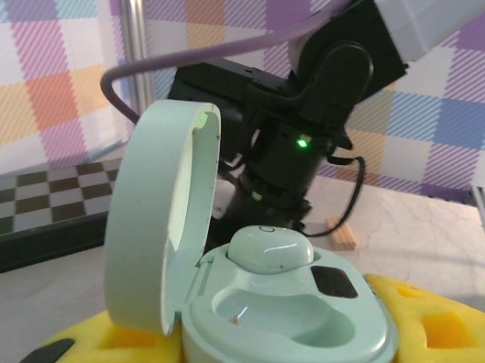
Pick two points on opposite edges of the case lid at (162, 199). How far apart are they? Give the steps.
Actual span ≈ 3.9 cm
Opposite edges: (137, 328), (182, 101)
Apparent span = √((182 − 137)² + (328 − 101)²) = 231 px
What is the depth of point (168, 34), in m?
0.77
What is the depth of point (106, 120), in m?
0.77
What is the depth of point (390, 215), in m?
0.59
